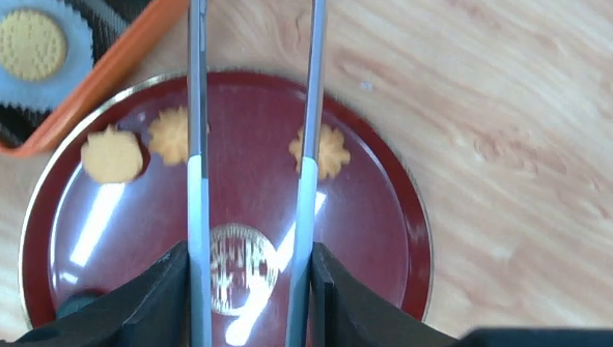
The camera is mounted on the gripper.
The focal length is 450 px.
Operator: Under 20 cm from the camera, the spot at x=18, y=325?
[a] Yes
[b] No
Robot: [b] No
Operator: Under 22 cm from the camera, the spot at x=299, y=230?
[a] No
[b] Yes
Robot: [b] Yes
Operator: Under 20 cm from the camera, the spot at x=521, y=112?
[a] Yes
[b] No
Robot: [b] No
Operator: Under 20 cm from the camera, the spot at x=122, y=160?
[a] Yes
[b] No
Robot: [b] No
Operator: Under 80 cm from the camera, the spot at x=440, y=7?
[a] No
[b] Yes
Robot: [b] Yes
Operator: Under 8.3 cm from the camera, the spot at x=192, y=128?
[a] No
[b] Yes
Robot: [a] No
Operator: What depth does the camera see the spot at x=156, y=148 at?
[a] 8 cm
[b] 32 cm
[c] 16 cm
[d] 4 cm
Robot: [b] 32 cm
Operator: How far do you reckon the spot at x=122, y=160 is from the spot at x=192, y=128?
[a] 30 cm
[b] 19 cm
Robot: [b] 19 cm
